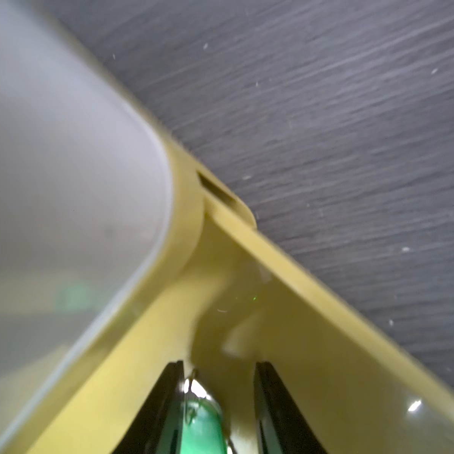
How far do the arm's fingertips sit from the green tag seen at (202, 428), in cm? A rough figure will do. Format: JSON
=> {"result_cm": 2}
